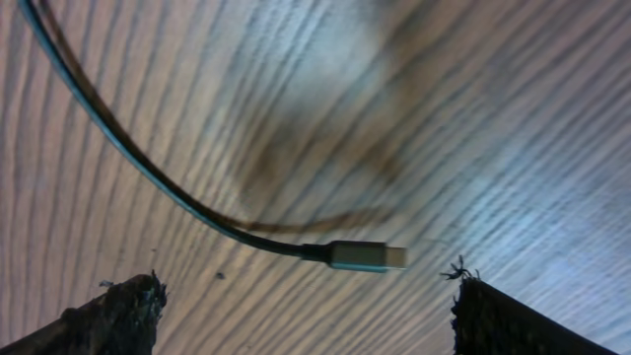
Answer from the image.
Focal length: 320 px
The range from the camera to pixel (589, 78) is 103 mm.
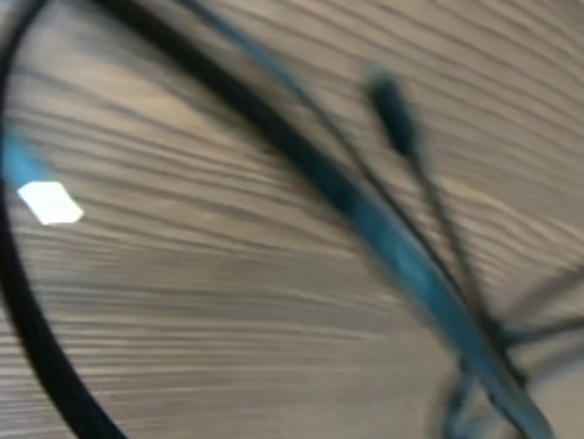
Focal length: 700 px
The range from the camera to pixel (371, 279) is 344 mm.
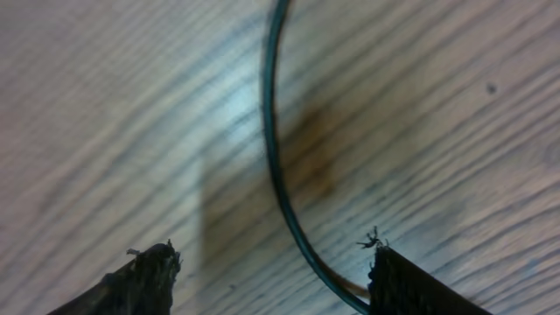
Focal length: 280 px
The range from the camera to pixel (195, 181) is 129 mm.
